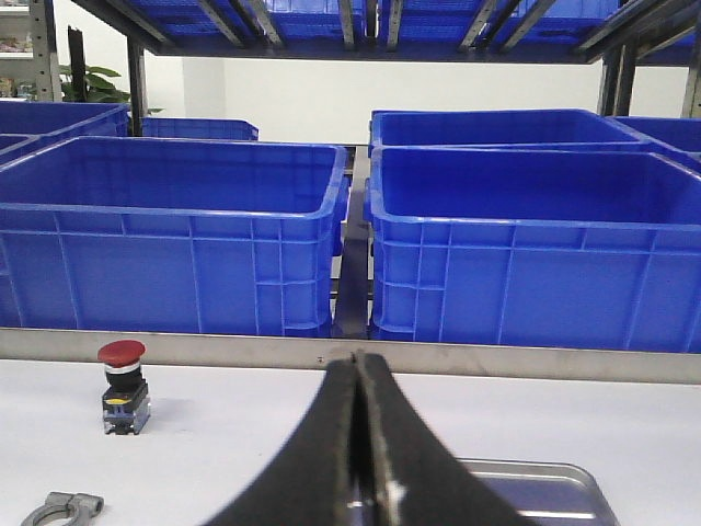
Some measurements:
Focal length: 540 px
depth of the point at <325, 39>
Reply in plain English.
Answer: The depth is 2.358 metres.
the point at <53, 59> or the point at <260, 465> nearer to camera
Reply in plain English.
Answer: It looks like the point at <260, 465> is nearer.
How far into the scene is the point at <148, 478>, counting from the camera? Reply in plain English.
Answer: The point at <148, 478> sits about 0.425 metres away.
